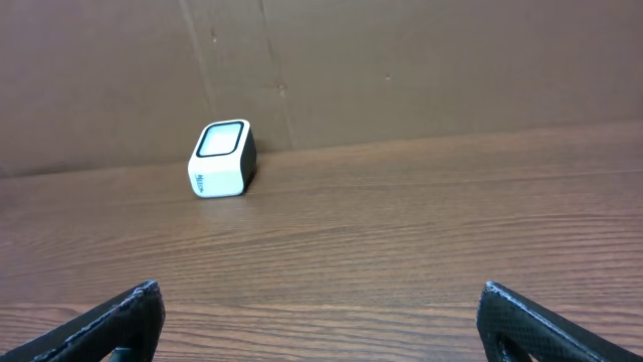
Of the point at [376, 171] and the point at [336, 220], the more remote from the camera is the point at [376, 171].
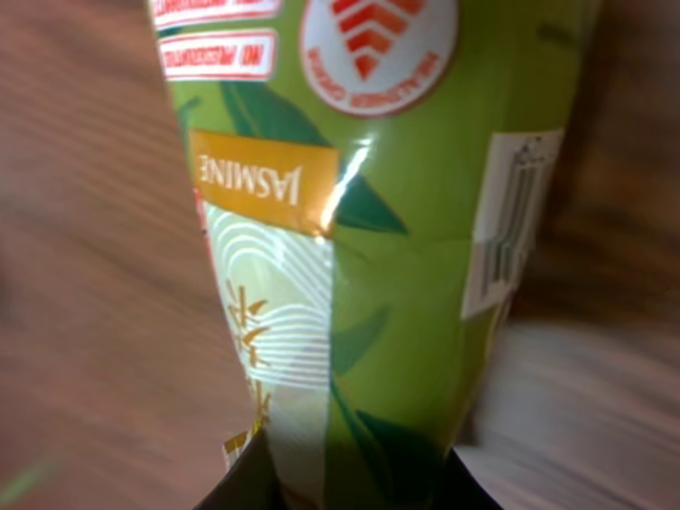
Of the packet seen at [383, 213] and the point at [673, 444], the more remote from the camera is the point at [673, 444].
